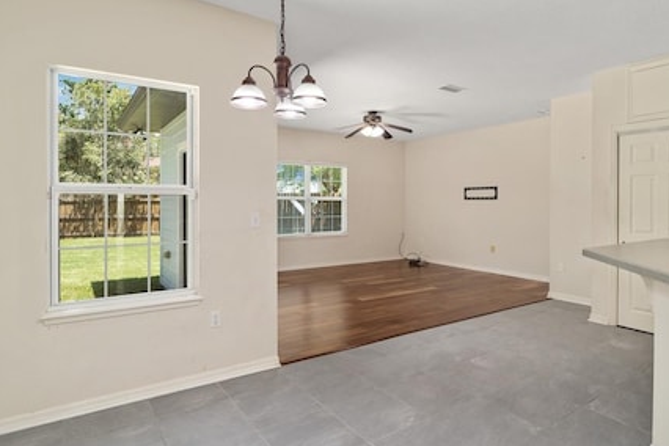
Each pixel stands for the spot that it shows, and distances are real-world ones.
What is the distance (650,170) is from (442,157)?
14.9 ft

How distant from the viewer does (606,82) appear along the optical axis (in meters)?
3.91

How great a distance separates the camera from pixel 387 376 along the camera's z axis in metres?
2.99

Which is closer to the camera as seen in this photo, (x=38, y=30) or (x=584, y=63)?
(x=38, y=30)

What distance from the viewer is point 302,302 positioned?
17.0 ft

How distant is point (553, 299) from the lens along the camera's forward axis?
5.17m

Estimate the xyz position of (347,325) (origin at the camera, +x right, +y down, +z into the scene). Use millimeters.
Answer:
(147, 1039, 4211)

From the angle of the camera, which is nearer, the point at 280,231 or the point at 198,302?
the point at 198,302

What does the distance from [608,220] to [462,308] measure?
5.93ft

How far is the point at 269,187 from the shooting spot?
310 centimetres

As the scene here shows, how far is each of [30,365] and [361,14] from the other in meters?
3.05

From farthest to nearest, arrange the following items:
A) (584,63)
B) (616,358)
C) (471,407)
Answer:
(584,63) > (616,358) > (471,407)

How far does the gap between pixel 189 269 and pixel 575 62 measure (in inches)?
153

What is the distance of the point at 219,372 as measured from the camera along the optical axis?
2.94 m

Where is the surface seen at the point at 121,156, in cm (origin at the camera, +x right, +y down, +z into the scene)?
(-136, -44, 266)

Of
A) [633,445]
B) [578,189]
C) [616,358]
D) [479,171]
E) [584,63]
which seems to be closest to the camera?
[633,445]

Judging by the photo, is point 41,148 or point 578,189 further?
point 578,189

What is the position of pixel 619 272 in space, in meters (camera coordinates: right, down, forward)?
(2.83, 0.48, 3.96)

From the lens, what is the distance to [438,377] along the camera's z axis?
9.69 ft

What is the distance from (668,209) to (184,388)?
14.0ft

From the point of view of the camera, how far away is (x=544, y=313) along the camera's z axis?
15.0 ft

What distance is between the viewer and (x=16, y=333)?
2347mm

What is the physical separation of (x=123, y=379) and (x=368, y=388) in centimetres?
156
